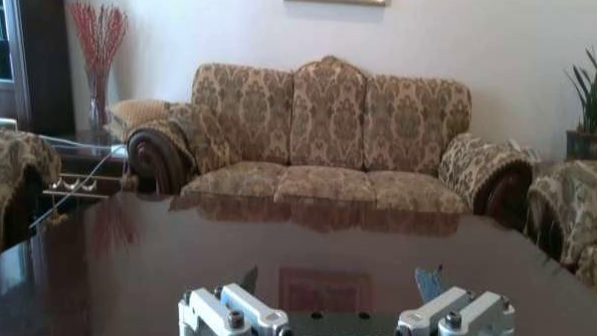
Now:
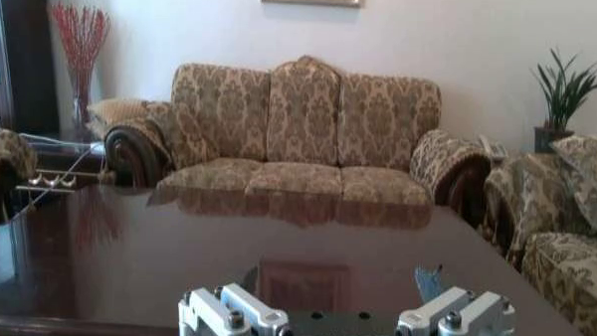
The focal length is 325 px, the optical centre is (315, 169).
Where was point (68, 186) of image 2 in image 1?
[88, 190]
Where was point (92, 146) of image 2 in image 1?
[113, 149]
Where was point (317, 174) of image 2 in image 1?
[347, 179]
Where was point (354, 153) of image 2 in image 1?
[381, 157]
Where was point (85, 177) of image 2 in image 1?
[106, 181]
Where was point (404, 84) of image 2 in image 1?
[433, 86]
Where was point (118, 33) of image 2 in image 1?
[136, 32]
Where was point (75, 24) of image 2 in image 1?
[92, 23]
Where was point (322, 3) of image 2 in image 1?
[347, 2]
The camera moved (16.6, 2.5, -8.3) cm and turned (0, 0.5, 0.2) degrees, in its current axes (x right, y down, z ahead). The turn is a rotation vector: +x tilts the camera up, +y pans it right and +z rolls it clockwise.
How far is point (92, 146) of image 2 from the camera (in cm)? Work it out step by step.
In image 1: (113, 149)
Lens distortion: small
Without the rotation = (113, 149) rotated by (0, -0.5, -0.2) degrees = (109, 150)
Parallax in x = 109 - 92 = 17 px
Pixels from centre = 109 - 315 = -206 px
Depth = (focal length * move right - pixels from centre * move ahead) / parallax = (325 * 16.6 - (-206) * (-8.3)) / 17 = (5395 - 1709.8) / 17 = 3685.2 / 17 = 216.8 cm
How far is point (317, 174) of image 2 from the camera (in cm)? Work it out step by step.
In image 1: (347, 179)
Lens distortion: small
Without the rotation = (347, 179) rotated by (0, -0.5, -0.2) degrees = (344, 179)
Parallax in x = 344 - 317 = 27 px
Pixels from centre = 344 - 315 = 29 px
Depth = (focal length * move right - pixels from centre * move ahead) / parallax = (325 * 16.6 - 29 * (-8.3)) / 27 = (5395 - (-240.7)) / 27 = 5635.7 / 27 = 208.7 cm
